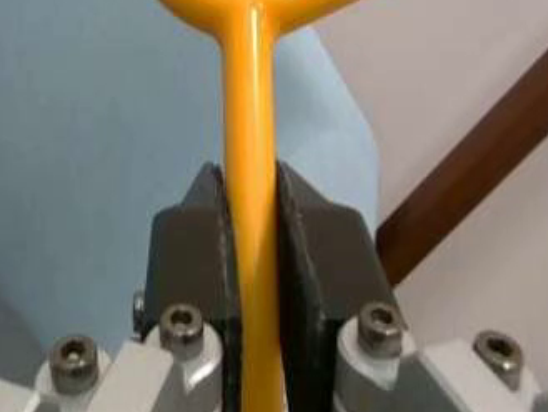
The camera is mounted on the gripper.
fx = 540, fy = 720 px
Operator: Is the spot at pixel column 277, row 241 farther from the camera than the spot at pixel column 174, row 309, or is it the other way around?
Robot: the spot at pixel column 277, row 241
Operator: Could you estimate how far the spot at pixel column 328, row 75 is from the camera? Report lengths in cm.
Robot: 56.2 centimetres
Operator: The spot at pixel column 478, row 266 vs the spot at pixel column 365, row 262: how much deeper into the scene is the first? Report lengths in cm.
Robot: 67.0 centimetres
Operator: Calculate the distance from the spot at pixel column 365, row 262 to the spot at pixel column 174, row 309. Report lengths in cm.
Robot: 3.6 centimetres
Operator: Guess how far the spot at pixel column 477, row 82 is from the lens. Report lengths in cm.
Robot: 68.8 centimetres
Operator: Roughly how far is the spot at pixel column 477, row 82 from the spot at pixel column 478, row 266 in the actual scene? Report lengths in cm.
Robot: 19.4 centimetres
